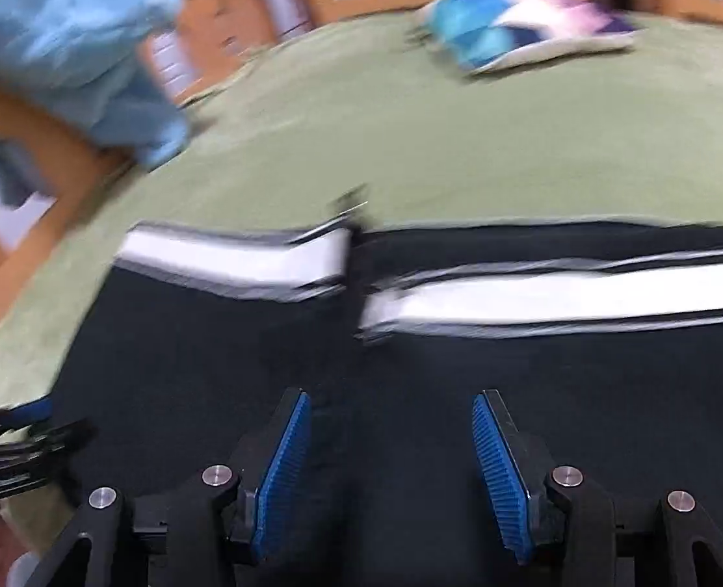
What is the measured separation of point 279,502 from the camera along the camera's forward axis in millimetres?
80

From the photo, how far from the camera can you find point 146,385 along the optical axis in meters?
0.26

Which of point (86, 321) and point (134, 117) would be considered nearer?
point (86, 321)

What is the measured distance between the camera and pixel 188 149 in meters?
0.61

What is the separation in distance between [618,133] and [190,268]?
43.4cm

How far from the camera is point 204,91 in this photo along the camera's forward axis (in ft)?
2.71

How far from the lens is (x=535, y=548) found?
5.9cm

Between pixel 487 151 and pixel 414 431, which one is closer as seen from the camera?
pixel 414 431

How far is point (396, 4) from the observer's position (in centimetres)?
83.6

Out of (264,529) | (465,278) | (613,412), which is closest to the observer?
(264,529)

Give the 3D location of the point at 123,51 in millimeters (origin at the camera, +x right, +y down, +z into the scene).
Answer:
(-359, -354, 433)

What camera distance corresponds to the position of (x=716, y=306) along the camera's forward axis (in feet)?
0.54

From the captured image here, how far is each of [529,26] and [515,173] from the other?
327 millimetres

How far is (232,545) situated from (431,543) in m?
0.12

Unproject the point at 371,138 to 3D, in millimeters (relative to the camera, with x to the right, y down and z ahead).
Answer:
(10, -175, 428)

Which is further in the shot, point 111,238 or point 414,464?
point 111,238

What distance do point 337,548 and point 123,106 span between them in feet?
2.35

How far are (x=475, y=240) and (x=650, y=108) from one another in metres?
0.35

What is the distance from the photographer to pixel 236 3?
874 millimetres

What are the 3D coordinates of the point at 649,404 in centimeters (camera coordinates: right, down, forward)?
(14.3, 5.6, 15.7)

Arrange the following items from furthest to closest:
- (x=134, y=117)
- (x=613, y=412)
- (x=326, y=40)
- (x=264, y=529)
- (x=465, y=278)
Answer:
(x=326, y=40), (x=134, y=117), (x=465, y=278), (x=613, y=412), (x=264, y=529)

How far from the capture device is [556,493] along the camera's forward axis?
69 millimetres

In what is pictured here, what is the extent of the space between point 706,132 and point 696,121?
2.6 centimetres
